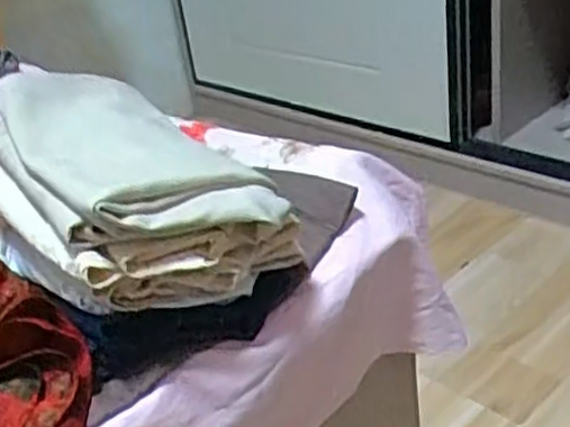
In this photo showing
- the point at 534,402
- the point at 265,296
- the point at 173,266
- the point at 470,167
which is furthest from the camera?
the point at 470,167

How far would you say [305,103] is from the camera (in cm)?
206.5

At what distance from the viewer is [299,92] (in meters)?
2.042

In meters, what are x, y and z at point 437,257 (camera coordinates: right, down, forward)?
(0.318, 0.092, 1.603)

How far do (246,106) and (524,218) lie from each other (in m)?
0.942

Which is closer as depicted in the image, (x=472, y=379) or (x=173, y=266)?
(x=173, y=266)

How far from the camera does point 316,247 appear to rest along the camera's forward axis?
0.646m

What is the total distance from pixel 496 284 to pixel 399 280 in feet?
2.621

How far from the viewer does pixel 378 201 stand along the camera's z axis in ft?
2.243

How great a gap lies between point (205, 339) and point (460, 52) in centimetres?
111.6

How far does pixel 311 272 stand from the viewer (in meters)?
0.641

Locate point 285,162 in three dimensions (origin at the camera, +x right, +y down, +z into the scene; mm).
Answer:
(0, -51, 758)

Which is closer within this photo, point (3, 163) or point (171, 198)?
point (171, 198)

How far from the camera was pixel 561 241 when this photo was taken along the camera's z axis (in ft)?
5.038

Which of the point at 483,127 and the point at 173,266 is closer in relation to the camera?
the point at 173,266

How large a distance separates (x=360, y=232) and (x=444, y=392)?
2.087 feet

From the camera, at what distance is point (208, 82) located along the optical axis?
2.243 meters

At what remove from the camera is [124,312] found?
0.560m

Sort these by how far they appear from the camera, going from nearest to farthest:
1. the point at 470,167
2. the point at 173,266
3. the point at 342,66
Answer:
the point at 173,266 → the point at 470,167 → the point at 342,66

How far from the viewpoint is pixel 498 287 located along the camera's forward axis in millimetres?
1424

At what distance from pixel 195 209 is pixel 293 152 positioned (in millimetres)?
251

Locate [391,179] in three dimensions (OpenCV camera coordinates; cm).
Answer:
(10.3, -3.3, 74.2)

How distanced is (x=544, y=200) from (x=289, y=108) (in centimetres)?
78.9
